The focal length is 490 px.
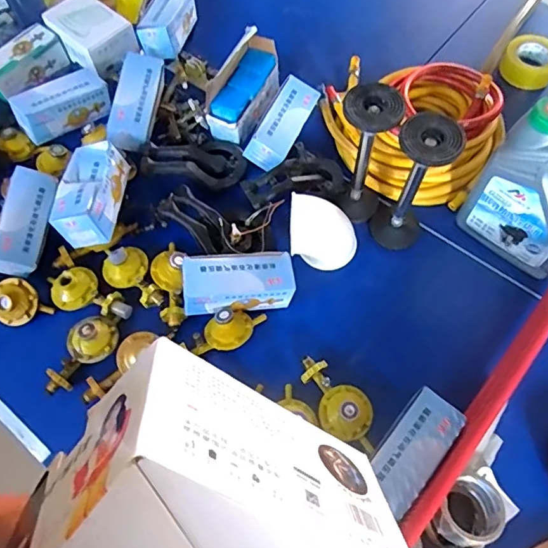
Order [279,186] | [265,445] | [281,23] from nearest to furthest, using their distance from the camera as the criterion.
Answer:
[265,445]
[279,186]
[281,23]

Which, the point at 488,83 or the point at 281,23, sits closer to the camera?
the point at 488,83

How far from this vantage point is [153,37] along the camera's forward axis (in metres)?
1.146

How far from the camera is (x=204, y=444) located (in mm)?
233

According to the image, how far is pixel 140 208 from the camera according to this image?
3.177ft

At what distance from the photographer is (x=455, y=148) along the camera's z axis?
707 millimetres

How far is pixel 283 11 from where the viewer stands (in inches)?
51.35

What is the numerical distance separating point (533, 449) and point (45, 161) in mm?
1048

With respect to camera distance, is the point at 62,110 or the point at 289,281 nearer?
the point at 289,281

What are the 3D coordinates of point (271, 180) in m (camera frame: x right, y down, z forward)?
(-0.004, -0.185, 0.962)

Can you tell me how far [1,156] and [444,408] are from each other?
3.193 feet

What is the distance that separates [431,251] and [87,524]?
85.2 cm

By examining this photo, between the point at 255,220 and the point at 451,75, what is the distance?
51.5 centimetres

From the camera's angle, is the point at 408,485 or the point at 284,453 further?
the point at 408,485

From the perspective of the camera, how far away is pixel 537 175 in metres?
0.750

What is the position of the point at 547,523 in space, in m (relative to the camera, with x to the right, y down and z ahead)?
(0.402, 0.368, 0.711)

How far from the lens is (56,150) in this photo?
3.313 ft

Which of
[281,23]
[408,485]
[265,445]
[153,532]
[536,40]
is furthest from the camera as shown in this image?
[281,23]

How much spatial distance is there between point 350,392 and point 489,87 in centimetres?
65.7

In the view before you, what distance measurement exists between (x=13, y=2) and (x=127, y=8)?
277mm

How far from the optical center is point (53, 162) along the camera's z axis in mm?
1009

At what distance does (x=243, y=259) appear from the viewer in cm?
84.2

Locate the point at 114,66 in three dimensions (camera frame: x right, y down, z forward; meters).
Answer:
(-0.384, -0.498, 1.174)
